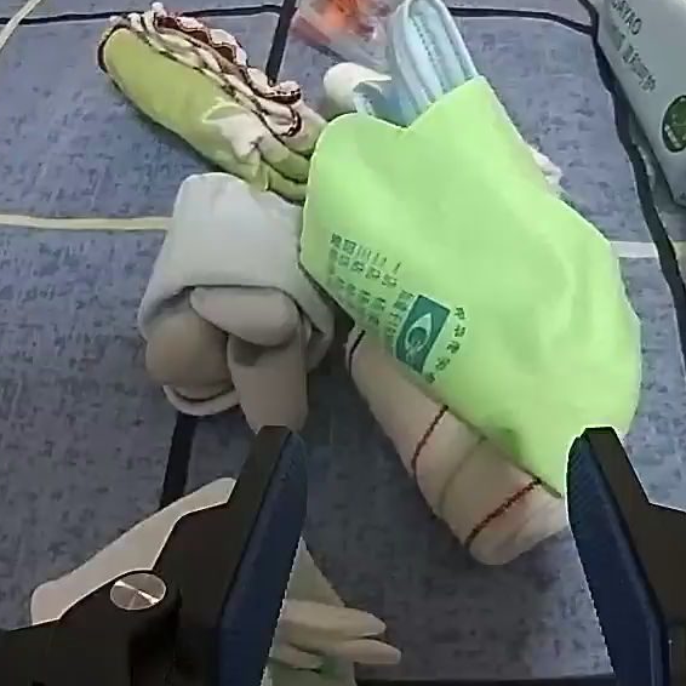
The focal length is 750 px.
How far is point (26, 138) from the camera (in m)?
0.297
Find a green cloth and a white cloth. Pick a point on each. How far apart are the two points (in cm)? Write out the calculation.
Green cloth: pixel (438, 229), depth ≈ 18.3 cm
White cloth: pixel (324, 640), depth ≈ 14.2 cm
Offset in the image plane ≈ 9.1 cm
Depth offset = 18.3 - 14.2 = 4.1 cm
Straight-line distance = √(offset in the image plane² + depth offset²) = √(9.1² + 4.1²) = 10.0 cm
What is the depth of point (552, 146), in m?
0.309
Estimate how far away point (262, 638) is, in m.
0.084
